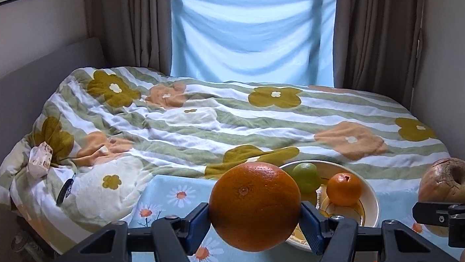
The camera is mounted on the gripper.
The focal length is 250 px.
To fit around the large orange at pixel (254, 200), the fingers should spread 0.052 meters.
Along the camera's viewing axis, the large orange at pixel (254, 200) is 0.130 meters out.
